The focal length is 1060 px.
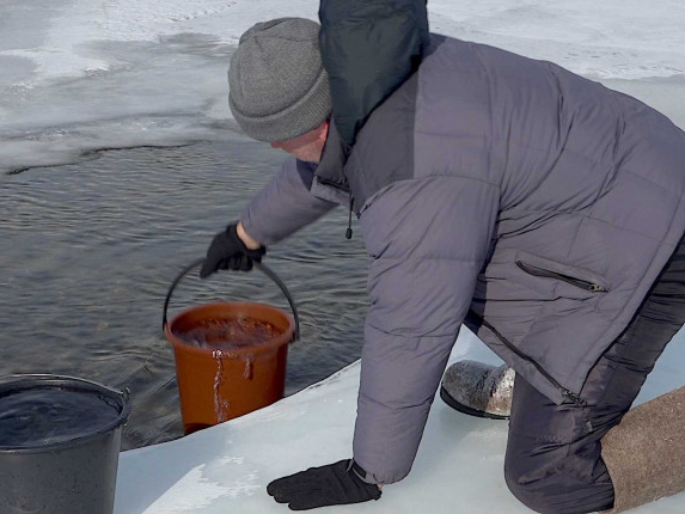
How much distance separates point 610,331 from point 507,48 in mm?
7125

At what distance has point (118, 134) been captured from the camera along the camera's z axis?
283 inches

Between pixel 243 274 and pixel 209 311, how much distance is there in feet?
5.15

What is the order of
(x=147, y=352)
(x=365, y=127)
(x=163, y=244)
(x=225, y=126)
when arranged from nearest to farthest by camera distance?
(x=365, y=127), (x=147, y=352), (x=163, y=244), (x=225, y=126)

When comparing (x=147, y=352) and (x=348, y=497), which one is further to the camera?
(x=147, y=352)

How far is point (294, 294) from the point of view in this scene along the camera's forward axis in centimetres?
462

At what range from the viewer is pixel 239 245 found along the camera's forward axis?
3.12 metres

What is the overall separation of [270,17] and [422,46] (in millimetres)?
8767

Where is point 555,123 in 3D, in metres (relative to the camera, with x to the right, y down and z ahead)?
(0.45, -0.28, 2.28)

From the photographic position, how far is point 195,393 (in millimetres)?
3128

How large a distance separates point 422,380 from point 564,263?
1.49 feet

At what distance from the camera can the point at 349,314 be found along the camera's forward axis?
447cm

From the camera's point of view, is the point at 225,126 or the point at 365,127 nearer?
the point at 365,127

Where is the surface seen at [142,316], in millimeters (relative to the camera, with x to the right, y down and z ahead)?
(-821, 243, 4342)

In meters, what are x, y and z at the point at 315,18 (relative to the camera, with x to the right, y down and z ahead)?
(-0.28, -2.47, 10.98)

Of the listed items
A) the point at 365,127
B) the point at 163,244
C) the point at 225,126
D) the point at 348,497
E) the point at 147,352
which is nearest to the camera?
the point at 365,127

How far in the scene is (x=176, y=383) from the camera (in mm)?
3853

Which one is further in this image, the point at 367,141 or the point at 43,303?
the point at 43,303

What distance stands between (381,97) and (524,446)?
111 centimetres

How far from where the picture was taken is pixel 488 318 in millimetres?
2674

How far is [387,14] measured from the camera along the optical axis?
1.98m

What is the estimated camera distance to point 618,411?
2747 millimetres

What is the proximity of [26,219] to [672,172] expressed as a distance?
12.4ft
